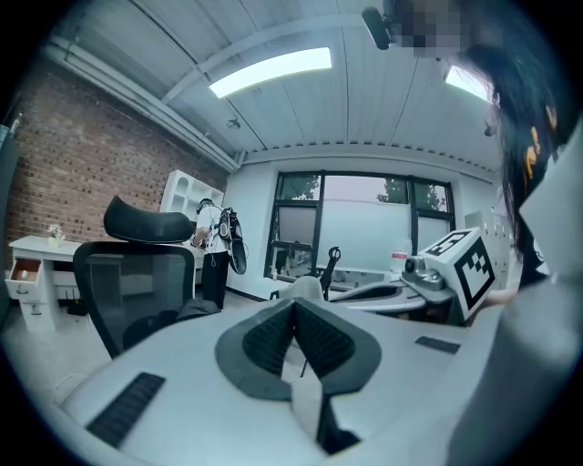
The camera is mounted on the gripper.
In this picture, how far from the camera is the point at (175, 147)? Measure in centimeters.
154 cm
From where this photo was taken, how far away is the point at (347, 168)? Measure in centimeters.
228 cm
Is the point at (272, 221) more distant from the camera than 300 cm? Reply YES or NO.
NO
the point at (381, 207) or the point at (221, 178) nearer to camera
the point at (381, 207)
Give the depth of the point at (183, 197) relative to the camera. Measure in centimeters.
163 cm
